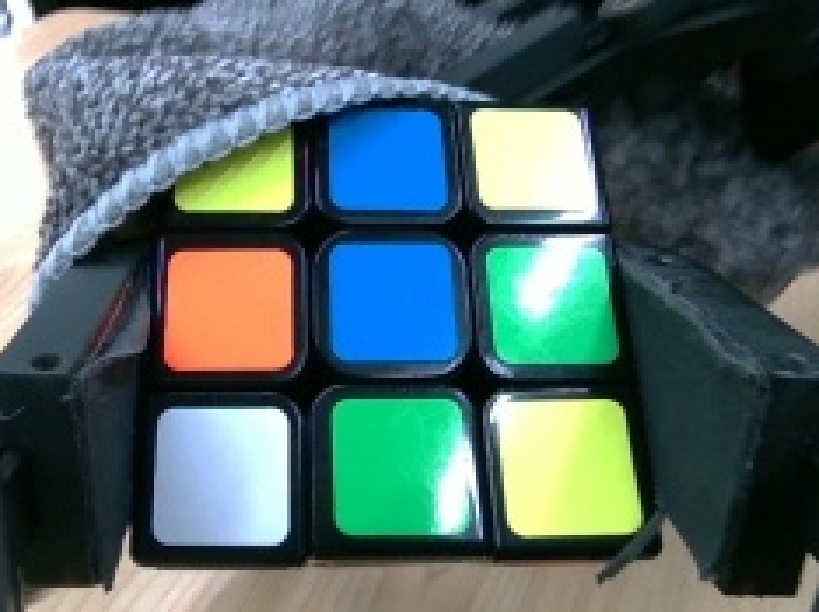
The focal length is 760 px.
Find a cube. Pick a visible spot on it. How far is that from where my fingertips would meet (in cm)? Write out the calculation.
Where the fingertips would meet: at (364, 329), depth: about 11.4 cm
Cube: at (393, 333), depth: about 9.0 cm
Ahead = object depth - fingertip depth = 9.0 - 11.4 = -2.4 cm
Right of the fingertips: about 0.2 cm
Down from the fingertips: about -0.1 cm
Straight-line distance = sqrt(ahead^2 + right^2 + down^2) = sqrt((-2.4)^2 + 0.2^2 + (-0.1)^2) = 2.4 cm
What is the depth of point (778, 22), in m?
0.124
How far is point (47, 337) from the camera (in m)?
0.076
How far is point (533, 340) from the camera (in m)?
0.089
